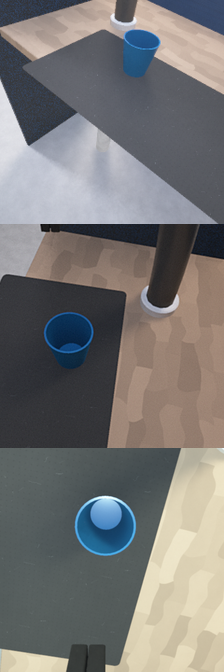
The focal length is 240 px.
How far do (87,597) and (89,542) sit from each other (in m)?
0.16

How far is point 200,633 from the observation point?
52.8 centimetres

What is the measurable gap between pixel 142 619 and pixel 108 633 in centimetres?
8.0

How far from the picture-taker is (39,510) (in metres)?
0.42

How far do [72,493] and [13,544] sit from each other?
14.8 centimetres

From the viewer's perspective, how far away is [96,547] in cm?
36.8

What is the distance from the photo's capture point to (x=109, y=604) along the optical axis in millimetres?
496

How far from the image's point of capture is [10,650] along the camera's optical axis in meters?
0.54

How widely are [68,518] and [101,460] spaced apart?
11.3 centimetres

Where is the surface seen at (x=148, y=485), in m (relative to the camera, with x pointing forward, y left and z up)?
(0.405, -0.061, 0.125)

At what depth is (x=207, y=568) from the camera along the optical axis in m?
0.47

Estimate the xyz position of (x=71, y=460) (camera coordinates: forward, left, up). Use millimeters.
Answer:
(388, 65, 161)

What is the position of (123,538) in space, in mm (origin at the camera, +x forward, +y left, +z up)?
(373, -17, 33)

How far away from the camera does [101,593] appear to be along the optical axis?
48.5 cm

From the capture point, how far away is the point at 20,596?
48.6 centimetres

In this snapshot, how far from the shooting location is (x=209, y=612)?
50.7cm

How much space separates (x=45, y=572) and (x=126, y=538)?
19.1 cm

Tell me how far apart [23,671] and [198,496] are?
1.771 feet
